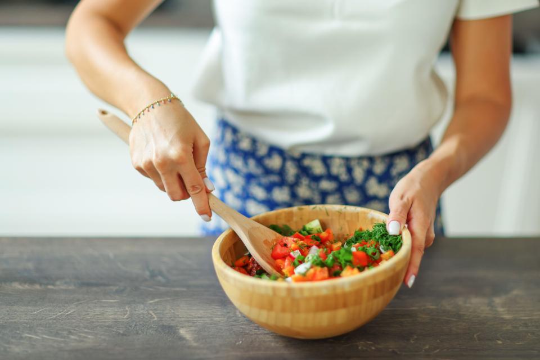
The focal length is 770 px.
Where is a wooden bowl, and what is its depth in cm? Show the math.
Position in the image: (311, 296)
Opposite edges: (222, 286), (404, 273)
Span in pixels = sqrt((404 - 222)^2 + (286 - 273)^2) = 182 px
Physical span ≈ 20.3 cm
Distance = focal length * physical span / span in pixels = 770 * 20.3 / 182 = 85.9 cm
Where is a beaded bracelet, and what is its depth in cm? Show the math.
Position in the image: (153, 104)
Opposite edges: (131, 120), (176, 95)
Span in pixels = sqrt((176 - 131)^2 + (120 - 95)^2) = 51 px
Physical span ≈ 6.6 cm
Distance = focal length * physical span / span in pixels = 770 * 6.6 / 51 = 99.6 cm
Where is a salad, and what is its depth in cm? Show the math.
Position in the image: (322, 253)
Opposite edges: (231, 265), (401, 243)
Span in pixels = sqrt((401 - 231)^2 + (265 - 243)^2) = 171 px
Physical span ≈ 21.1 cm
Distance = focal length * physical span / span in pixels = 770 * 21.1 / 171 = 95.0 cm
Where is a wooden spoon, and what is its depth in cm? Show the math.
Position in the image: (232, 217)
Opposite edges: (99, 111), (278, 273)
Span in pixels = sqrt((278 - 99)^2 + (273 - 111)^2) = 241 px
Physical span ≈ 30.7 cm
Distance = focal length * physical span / span in pixels = 770 * 30.7 / 241 = 98.1 cm
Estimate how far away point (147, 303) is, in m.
0.998
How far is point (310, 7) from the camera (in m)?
1.175
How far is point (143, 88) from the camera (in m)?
1.005
